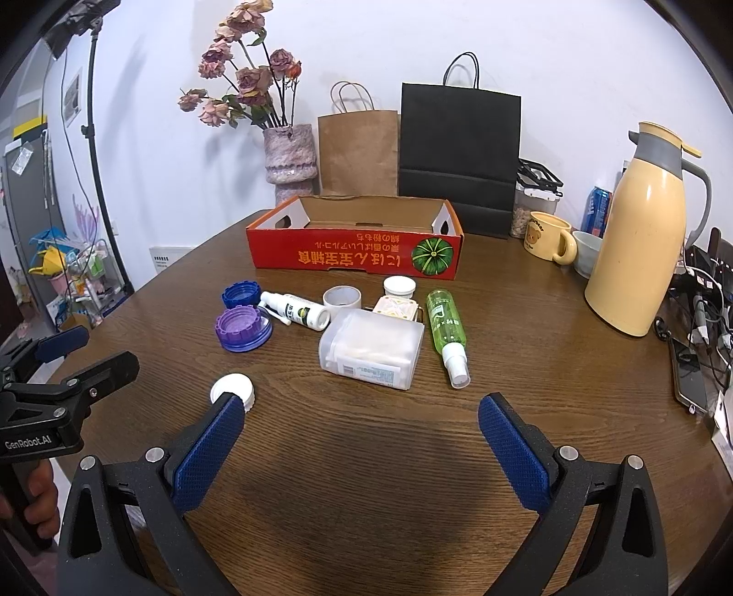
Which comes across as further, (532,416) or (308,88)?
(308,88)

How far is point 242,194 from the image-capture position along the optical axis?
783 millimetres

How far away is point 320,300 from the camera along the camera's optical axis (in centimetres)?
35.8

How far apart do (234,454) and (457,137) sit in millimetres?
613

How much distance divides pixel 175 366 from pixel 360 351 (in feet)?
0.693

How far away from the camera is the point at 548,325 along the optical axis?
1.002 feet

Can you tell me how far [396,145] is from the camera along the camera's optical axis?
1.809 ft

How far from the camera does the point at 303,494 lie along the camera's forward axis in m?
0.164

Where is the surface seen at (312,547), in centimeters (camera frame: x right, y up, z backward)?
(-3.2, -15.2, -13.2)

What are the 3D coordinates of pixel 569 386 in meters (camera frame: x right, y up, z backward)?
(0.213, -0.078, -0.225)

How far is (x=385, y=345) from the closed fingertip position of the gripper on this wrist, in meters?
0.105

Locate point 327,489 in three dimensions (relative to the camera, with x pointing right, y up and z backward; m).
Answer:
(-0.024, -0.126, -0.168)

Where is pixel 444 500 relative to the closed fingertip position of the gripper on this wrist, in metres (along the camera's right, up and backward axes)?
(0.056, -0.095, -0.028)

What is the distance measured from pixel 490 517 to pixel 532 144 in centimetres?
71.9

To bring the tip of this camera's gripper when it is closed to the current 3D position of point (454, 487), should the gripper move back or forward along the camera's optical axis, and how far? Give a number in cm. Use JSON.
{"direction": "forward", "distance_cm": 3.5}

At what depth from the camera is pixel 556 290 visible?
374mm

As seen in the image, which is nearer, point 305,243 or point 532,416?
point 532,416

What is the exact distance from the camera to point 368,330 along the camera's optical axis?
0.808ft

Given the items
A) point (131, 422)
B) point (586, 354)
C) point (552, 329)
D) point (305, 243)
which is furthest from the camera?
point (305, 243)

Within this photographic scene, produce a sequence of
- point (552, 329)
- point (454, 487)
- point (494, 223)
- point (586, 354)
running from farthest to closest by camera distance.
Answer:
point (494, 223)
point (552, 329)
point (586, 354)
point (454, 487)

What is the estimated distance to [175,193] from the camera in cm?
84.1

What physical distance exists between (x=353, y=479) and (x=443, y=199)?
0.543 metres

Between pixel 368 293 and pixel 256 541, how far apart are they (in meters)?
0.308

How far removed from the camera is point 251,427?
20.8cm

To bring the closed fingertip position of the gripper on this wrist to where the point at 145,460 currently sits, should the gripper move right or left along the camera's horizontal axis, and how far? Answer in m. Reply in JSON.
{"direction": "left", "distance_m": 0.065}

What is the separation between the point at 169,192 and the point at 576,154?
1.347 meters

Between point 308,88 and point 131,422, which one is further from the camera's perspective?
point 308,88
